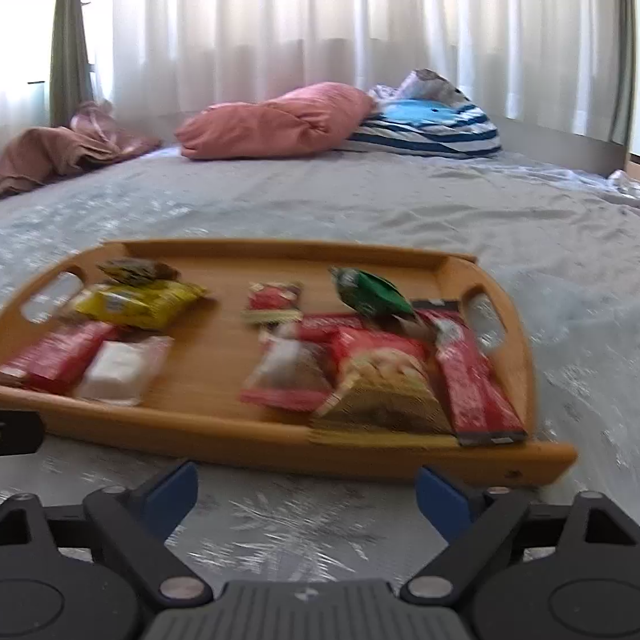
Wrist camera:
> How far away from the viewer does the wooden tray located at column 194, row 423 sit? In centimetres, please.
18.4cm
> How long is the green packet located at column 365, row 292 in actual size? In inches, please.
2.3in
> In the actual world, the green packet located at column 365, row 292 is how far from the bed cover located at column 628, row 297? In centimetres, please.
31.4cm
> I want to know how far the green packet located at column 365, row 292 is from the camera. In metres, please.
0.270m
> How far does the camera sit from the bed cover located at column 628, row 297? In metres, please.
0.354m
